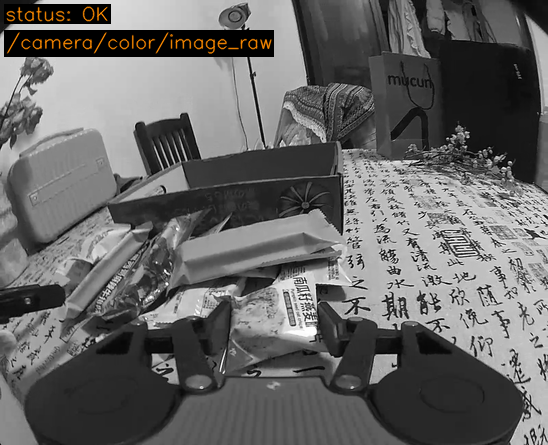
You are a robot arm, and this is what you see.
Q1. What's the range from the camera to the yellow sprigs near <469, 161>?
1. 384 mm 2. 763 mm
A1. 1. 384 mm

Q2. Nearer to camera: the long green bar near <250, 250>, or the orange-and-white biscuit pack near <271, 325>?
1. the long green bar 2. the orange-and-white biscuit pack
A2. 2. the orange-and-white biscuit pack

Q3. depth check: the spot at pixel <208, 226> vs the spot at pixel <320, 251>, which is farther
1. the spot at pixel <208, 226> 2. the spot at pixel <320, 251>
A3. 1. the spot at pixel <208, 226>

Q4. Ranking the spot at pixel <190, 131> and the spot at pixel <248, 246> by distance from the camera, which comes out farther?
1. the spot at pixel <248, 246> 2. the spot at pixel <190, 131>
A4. 2. the spot at pixel <190, 131>

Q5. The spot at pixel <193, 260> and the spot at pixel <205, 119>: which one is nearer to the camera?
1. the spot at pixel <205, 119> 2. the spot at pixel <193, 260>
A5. 2. the spot at pixel <193, 260>

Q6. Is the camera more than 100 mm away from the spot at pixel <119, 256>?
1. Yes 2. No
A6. 1. Yes

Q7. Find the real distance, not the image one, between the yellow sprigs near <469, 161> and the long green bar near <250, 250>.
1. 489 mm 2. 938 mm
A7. 1. 489 mm

